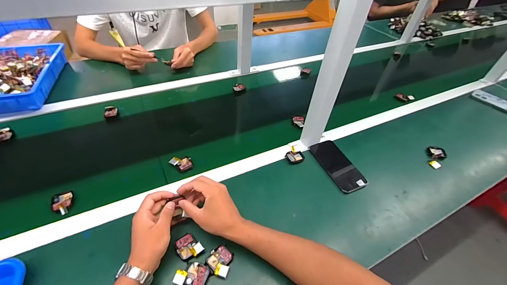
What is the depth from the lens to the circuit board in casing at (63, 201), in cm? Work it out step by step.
Edge pixels: (62, 192), (62, 215)
Real size across the view ≈ 4.8 cm
Apparent size = 215 - 192 = 23 px
Focal length ≈ 230 px
Distance from the camera = focal length · real size / apparent size = 230 · 4.8 / 23 = 48.0 cm
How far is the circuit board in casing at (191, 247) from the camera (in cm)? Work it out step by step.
Edge pixels: (178, 254), (199, 240)
Real size across the view ≈ 4.8 cm
Apparent size = √((199 - 178)² + (254 - 240)²) = 25 px
Distance from the camera = focal length · real size / apparent size = 230 · 4.8 / 25 = 44.2 cm
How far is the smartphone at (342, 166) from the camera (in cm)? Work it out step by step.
Edge pixels: (317, 143), (358, 189)
Real size across the view ≈ 16.2 cm
Apparent size = √((358 - 317)² + (189 - 143)²) = 62 px
Distance from the camera = focal length · real size / apparent size = 230 · 16.2 / 62 = 60.1 cm
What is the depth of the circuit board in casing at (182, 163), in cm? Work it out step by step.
Edge pixels: (168, 163), (192, 161)
Real size across the view ≈ 6.0 cm
Apparent size = √((192 - 168)² + (163 - 161)²) = 24 px
Distance from the camera = focal length · real size / apparent size = 230 · 6.0 / 24 = 57.5 cm
